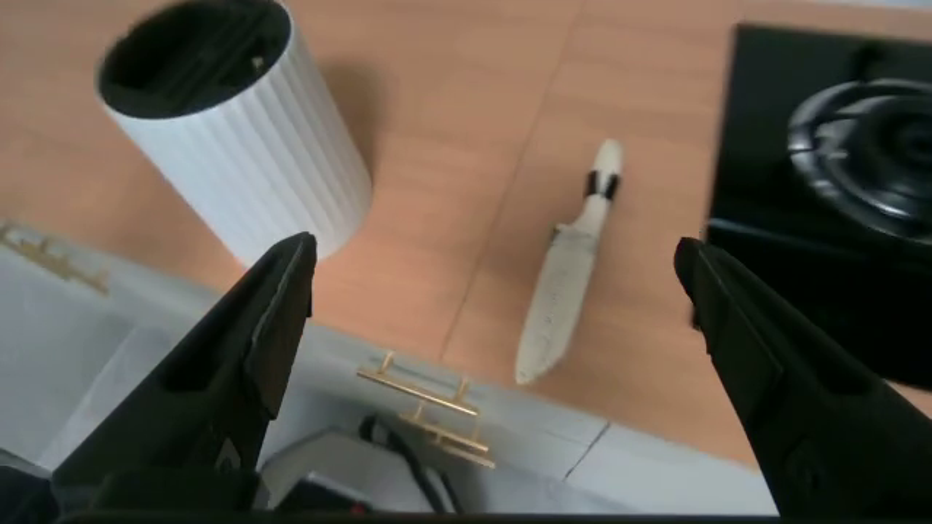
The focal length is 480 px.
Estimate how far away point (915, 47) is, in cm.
55.3
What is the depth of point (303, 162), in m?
0.379
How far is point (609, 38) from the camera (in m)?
0.611
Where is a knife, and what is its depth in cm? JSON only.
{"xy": [567, 277], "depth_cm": 43.0}
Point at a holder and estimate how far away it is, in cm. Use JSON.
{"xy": [239, 131], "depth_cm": 31.9}
